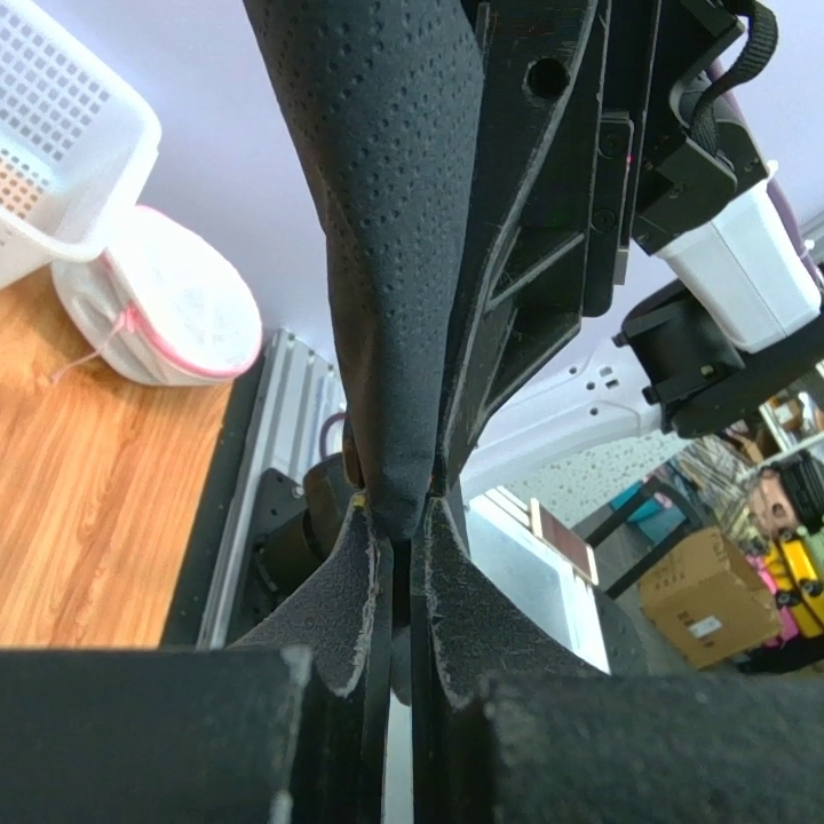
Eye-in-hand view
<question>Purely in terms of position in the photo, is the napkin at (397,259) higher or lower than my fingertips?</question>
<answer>higher</answer>
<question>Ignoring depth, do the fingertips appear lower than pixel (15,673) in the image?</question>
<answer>no</answer>
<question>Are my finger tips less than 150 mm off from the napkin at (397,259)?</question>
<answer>yes</answer>
